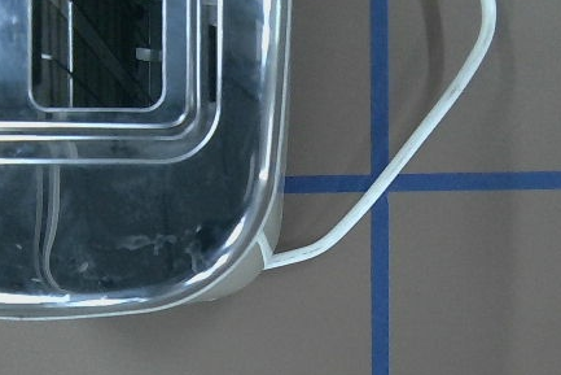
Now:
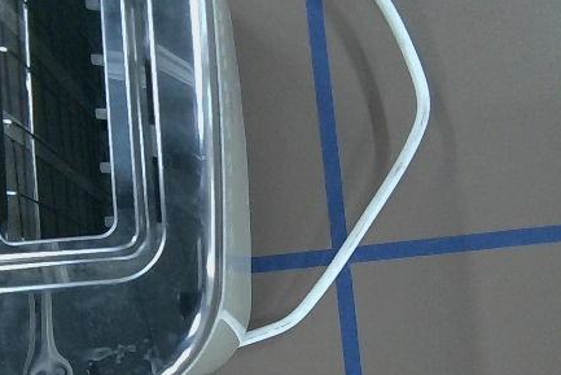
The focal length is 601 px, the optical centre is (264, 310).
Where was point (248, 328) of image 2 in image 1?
[274, 251]
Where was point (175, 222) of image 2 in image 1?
[231, 101]
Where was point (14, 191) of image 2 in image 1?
[49, 55]
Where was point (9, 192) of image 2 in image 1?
[44, 55]
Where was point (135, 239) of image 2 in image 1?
[183, 117]
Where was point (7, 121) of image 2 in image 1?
out of view
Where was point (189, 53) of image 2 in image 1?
out of view
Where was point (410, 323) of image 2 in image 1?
[444, 261]
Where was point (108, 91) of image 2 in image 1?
out of view
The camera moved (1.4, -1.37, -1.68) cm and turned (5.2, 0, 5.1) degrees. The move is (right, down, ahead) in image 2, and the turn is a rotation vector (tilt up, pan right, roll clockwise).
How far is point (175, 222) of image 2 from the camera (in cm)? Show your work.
Same point in image 1: (231, 101)
Lens distortion: small
With the camera's turn undone = (231, 101) rotated by (-5.2, 0, -5.1) degrees = (216, 164)
Shift in y = 164 − 222 = -58 px
Pixels from centre = 164 − 310 = -146 px
Depth = (focal length × move down − pixels from centre × move ahead) ÷ shift = (601 × (-1.37) − (-146) × (-1.68)) ÷ (-58) = (-823.37 − 245.28) ÷ (-58) = -1068.65 ÷ (-58) = 18.4 cm
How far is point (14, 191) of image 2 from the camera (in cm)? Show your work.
Same point in image 1: (49, 55)
Lens distortion: small
With the camera's turn undone = (49, 55) rotated by (-5.2, 0, -5.1) degrees = (37, 136)
Shift in y = 136 − 191 = -55 px
Pixels from centre = 136 − 310 = -174 px
Depth = (focal length × move down − pixels from centre × move ahead) ÷ shift = (601 × (-1.37) − (-174) × (-1.68)) ÷ (-55) = (-823.37 − 292.32) ÷ (-55) = -1115.69 ÷ (-55) = 20.3 cm
